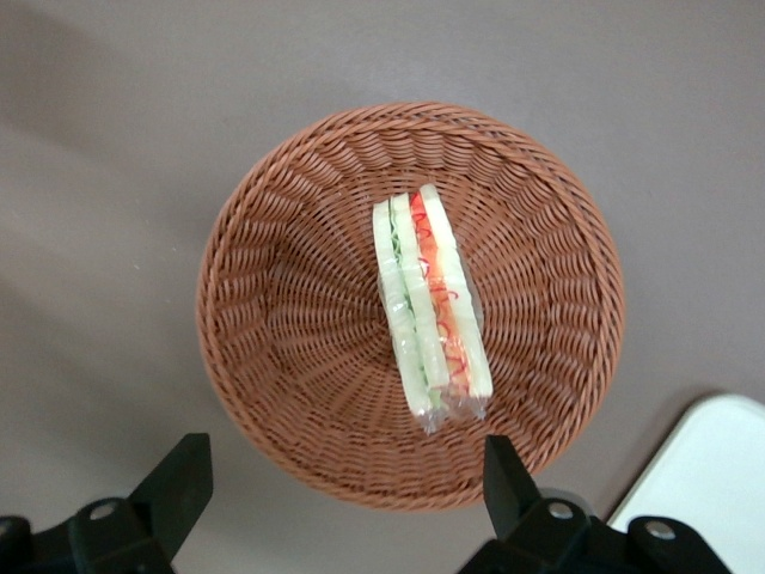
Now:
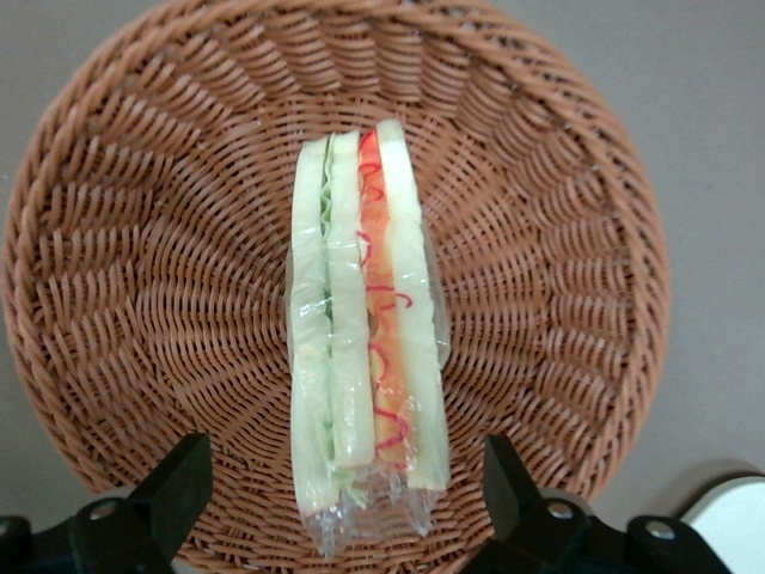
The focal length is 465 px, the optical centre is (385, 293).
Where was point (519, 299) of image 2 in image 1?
[527, 287]
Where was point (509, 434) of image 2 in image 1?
[533, 383]
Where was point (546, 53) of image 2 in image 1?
[521, 137]
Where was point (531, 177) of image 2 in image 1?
[522, 206]
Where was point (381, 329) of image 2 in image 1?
[442, 312]
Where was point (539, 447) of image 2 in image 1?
[554, 386]
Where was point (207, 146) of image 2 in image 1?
[307, 213]
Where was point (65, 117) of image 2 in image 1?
[233, 211]
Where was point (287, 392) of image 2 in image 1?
[376, 369]
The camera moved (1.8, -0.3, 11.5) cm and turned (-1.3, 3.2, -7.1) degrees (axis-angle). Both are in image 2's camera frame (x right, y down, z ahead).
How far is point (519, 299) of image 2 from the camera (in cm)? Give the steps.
Same point in image 1: (527, 287)
Lens distortion: small
Without the rotation = (527, 287) rotated by (1.3, -3.2, 7.1) degrees = (499, 292)
Disparity in x = 499 - 519 = -20 px
Pixels from centre = 499 - 385 = 114 px
Depth = (focal length * move right - pixels from centre * move ahead) / disparity = (465 * 1.8 - 114 * 11.5) / (-20) = (837 - 1311) / (-20) = -474 / (-20) = 23.7 cm
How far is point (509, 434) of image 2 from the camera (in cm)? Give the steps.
Same point in image 1: (533, 383)
Lens distortion: small
Without the rotation = (533, 383) rotated by (1.3, -3.2, 7.1) degrees = (493, 386)
Disparity in y = 386 - 434 = -48 px
Pixels from centre = 386 - 293 = 93 px
Depth = (focal length * move down - pixels from centre * move ahead) / disparity = (465 * (-0.3) - 93 * 11.5) / (-48) = (-139.5 - 1069.5) / (-48) = -1209 / (-48) = 25.2 cm
